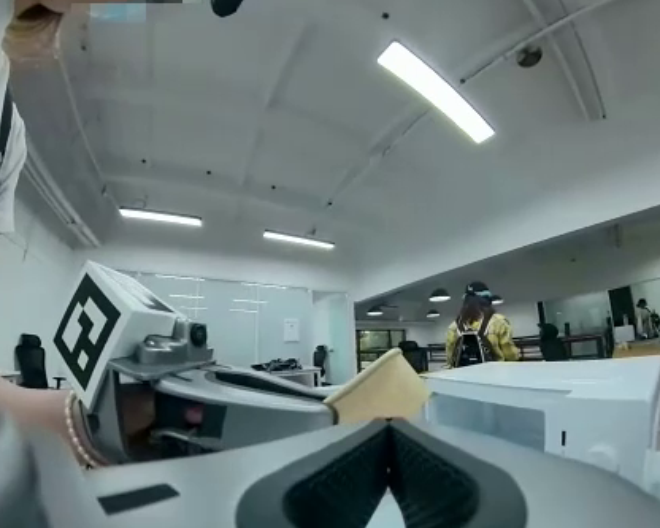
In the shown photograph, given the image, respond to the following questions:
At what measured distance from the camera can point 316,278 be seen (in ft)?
17.468

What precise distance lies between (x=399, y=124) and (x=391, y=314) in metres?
4.526

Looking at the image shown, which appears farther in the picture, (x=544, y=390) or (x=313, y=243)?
(x=313, y=243)

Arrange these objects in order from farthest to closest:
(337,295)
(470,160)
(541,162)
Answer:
1. (337,295)
2. (470,160)
3. (541,162)

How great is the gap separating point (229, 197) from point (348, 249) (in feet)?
9.311

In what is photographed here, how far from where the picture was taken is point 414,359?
329.5 centimetres

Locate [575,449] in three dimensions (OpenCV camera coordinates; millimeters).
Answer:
(267, 208, 130)

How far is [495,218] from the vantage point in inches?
105.91

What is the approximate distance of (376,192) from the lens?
13.659 feet

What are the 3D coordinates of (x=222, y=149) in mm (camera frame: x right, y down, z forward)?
(-1581, -1649, 3376)

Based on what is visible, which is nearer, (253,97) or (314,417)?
(314,417)

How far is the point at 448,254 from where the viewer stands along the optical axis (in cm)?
333.2

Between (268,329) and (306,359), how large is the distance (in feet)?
3.190

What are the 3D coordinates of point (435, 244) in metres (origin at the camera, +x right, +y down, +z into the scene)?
(1.667, -0.337, 3.591)

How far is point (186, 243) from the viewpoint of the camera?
182.67 inches

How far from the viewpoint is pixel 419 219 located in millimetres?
3987

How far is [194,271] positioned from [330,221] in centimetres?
284.6

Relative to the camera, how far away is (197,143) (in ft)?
10.587

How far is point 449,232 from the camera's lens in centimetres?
336.7

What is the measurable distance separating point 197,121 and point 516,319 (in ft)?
26.458

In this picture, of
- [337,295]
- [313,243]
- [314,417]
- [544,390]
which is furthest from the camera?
[337,295]

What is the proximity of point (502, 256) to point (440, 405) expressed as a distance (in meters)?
2.922

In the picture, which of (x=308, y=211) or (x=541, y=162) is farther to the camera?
(x=308, y=211)
